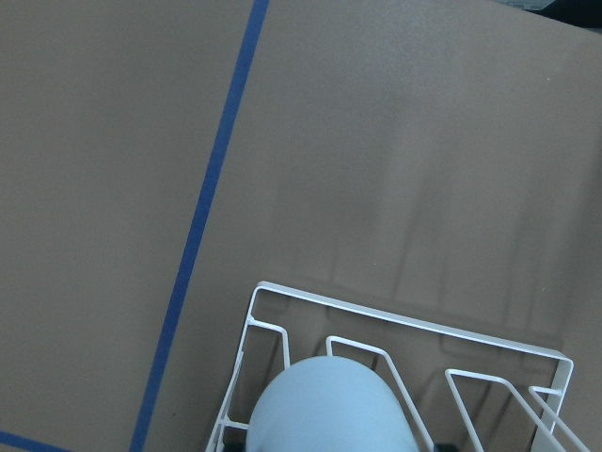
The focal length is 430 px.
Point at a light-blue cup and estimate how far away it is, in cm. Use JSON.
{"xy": [326, 404], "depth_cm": 15.2}
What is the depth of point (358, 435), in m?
0.14
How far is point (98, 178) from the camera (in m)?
0.31
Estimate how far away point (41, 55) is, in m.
0.30
